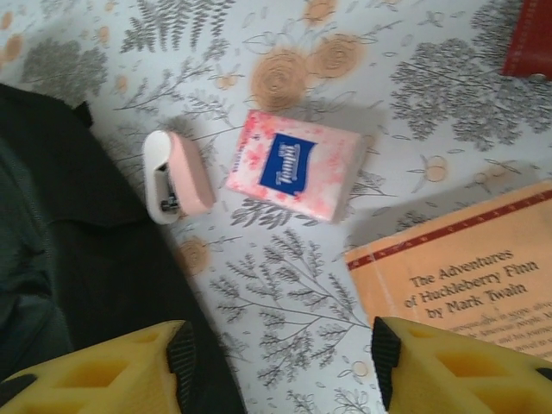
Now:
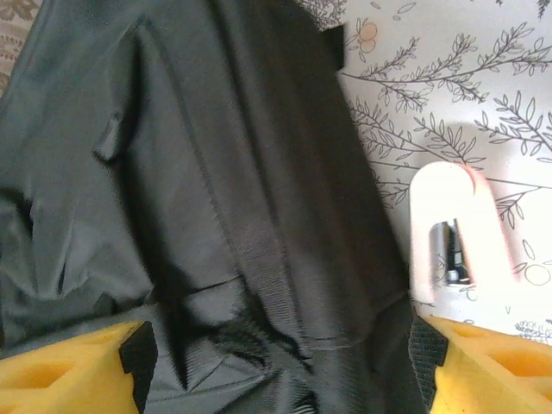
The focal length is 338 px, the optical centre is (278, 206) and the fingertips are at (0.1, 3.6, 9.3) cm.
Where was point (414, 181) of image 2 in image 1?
[145, 147]
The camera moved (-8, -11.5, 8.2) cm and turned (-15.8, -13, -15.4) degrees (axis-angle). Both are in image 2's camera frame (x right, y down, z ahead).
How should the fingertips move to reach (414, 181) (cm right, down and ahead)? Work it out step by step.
Same point in image 1: (145, 147)
Lens distortion: small
Without the rotation = (145, 147) rotated by (15.8, 13, 15.4) degrees = (252, 25)
Parallax in x = 252 - 414 = -162 px
Pixels from centre = 252 - 278 = -26 px
Depth = (focal length * move right - pixels from centre * move ahead) / parallax = (338 * (-8) - (-26) * 8.2) / (-162) = (-2704 - (-213.2)) / (-162) = -2490.8 / (-162) = 15.4 cm
Right of the camera = (x - centre x) * depth / focal length = (414 - 278) * 15.4 / 338 = 6.2 cm
Down from the camera = (y - centre y) * depth / focal length = (181 - 206) * 15.4 / 338 = -1.1 cm
From the fingertips = (right, down, depth) - fingertips = (6.2, -1.1, 15.4) - (0.1, 3.6, 9.3) = (6.1, -4.7, 6.1) cm
Would the fingertips close on that exact spot? no
